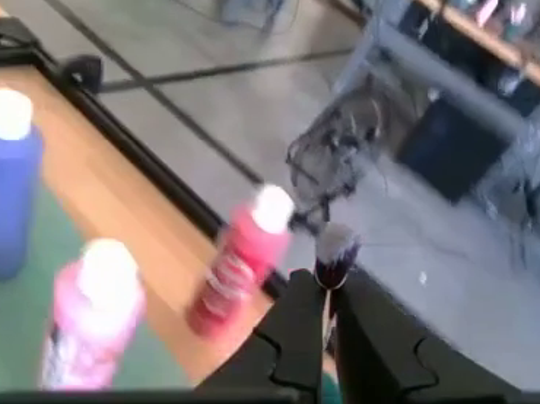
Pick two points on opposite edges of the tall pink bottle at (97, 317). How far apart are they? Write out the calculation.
Physical span ≈ 4.6 cm
Endpoints: (52, 309), (136, 324)
Span in the image = sqrt((136 - 52)^2 + (324 - 309)^2) = 85 px
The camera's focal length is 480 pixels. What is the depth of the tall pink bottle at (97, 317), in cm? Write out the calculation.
Distance = focal length * physical span / span in the image = 480 * 4.6 / 85 = 26.0 cm
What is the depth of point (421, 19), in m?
2.828
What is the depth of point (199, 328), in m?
0.439
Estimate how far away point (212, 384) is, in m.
0.060
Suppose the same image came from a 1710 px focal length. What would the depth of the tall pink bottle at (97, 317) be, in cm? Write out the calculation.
Distance = focal length * physical span / span in the image = 1710 * 4.6 / 85 = 92.5 cm
